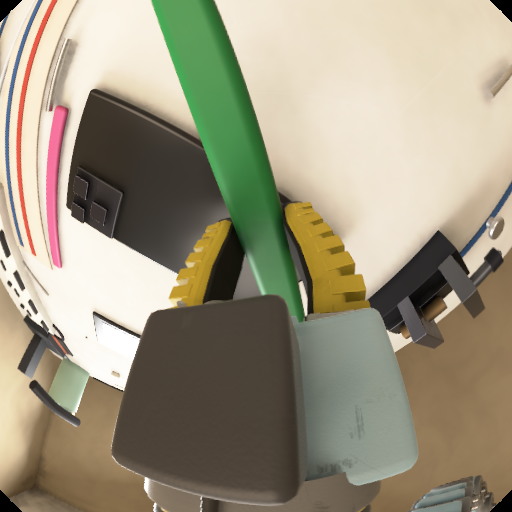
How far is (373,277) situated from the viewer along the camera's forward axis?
325 millimetres

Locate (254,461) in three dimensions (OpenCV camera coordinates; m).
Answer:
(0.000, 0.024, 0.016)

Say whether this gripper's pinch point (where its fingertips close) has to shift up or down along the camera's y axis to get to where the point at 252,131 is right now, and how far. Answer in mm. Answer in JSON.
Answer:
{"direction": "up", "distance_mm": 47}

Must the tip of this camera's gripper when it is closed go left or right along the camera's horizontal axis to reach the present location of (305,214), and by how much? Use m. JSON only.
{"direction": "right", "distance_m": 0.024}

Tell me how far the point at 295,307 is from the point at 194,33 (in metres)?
0.20

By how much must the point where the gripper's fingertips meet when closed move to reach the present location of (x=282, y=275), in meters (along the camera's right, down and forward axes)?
(0.015, 0.031, 0.010)

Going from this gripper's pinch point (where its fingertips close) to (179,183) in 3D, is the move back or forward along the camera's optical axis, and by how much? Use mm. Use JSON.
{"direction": "forward", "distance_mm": 81}

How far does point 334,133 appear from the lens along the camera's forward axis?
0.19m

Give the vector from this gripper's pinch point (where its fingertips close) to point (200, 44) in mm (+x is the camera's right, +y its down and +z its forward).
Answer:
(-31, -87, -80)

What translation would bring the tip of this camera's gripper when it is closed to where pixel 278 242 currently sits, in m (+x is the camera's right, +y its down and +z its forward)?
(0.010, 0.008, -0.008)

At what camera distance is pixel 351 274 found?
0.264 ft

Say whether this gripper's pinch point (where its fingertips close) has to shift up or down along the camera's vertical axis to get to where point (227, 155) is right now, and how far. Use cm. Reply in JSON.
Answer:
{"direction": "up", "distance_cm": 3.6}

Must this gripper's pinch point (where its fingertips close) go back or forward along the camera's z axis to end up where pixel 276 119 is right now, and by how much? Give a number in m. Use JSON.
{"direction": "forward", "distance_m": 0.048}

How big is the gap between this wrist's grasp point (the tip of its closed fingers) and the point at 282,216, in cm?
2.0

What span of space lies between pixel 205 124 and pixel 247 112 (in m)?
0.02

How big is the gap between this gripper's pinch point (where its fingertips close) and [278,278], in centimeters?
3.7

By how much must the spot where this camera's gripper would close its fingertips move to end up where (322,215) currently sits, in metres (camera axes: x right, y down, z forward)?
(0.082, -0.036, 0.117)

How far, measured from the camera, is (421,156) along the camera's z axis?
0.629ft

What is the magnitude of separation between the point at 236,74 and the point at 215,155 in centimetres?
4.6

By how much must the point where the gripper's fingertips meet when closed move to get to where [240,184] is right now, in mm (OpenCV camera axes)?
(-13, -23, -31)
